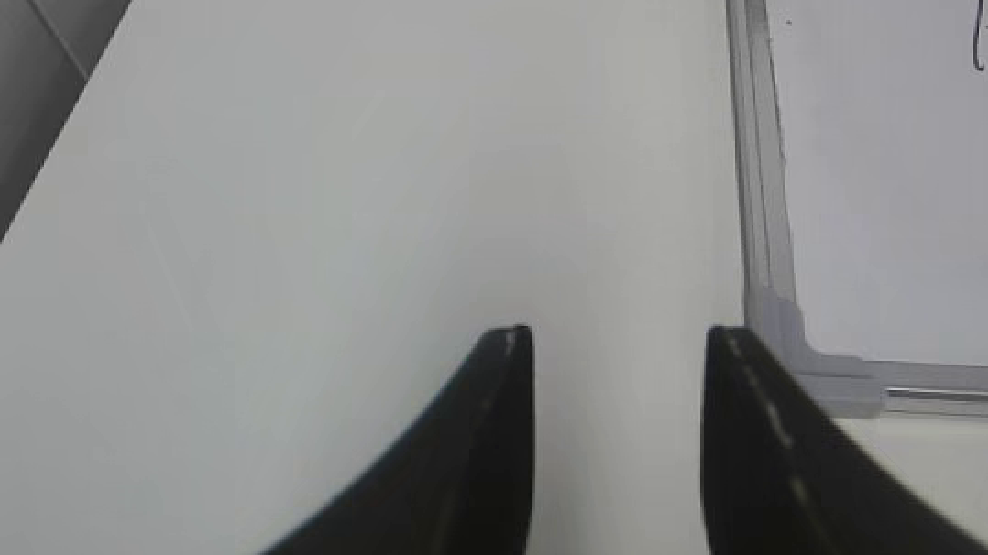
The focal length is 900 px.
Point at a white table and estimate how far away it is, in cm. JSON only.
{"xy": [404, 76], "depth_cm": 45.6}
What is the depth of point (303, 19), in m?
0.481
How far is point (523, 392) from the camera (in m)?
0.111
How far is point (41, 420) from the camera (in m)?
0.346
